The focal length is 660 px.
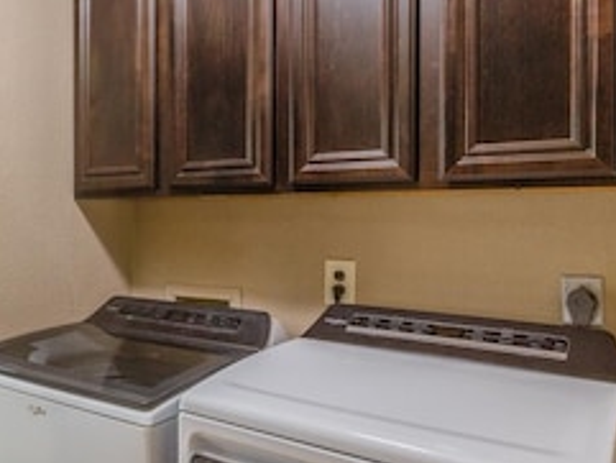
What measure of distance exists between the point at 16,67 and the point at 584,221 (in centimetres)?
147

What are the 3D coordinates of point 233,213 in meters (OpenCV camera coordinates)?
(-0.25, -0.06, 2.08)

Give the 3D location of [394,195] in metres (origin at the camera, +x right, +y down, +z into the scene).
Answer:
(0.20, -0.10, 1.89)

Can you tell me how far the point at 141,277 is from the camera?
7.34 ft

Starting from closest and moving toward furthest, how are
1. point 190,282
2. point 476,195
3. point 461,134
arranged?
point 461,134 → point 476,195 → point 190,282

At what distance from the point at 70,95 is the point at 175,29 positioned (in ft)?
1.39

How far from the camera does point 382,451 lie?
1150 mm

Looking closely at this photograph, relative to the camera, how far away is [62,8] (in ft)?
6.20

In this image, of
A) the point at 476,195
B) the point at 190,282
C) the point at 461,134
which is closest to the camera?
the point at 461,134

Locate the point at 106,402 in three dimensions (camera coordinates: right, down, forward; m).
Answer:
(-0.43, 0.36, 1.35)

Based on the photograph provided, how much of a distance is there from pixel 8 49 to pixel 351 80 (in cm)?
94

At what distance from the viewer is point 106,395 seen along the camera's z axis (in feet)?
4.48

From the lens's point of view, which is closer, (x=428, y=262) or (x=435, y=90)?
(x=435, y=90)

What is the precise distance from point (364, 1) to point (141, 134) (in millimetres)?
674

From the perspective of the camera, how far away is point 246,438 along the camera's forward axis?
1.25 meters

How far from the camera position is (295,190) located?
1.63 meters

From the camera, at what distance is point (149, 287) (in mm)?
2218

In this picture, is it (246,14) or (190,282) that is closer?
(246,14)

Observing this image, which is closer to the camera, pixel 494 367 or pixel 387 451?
pixel 387 451

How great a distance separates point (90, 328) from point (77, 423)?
583mm

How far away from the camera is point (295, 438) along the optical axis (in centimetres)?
122

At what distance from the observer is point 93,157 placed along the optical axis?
1898 millimetres

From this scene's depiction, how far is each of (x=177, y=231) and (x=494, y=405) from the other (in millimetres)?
1155
